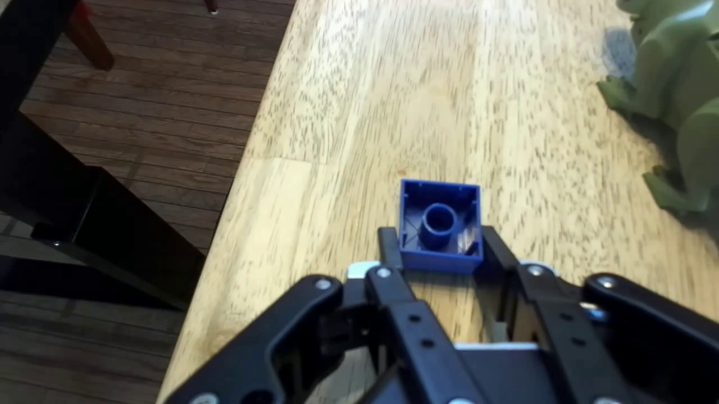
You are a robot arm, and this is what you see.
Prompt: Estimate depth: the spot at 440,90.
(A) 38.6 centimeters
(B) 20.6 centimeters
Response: B

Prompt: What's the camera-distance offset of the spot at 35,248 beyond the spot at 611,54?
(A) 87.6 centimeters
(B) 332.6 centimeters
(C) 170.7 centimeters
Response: A

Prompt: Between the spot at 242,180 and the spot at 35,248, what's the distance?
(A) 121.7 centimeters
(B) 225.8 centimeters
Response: A

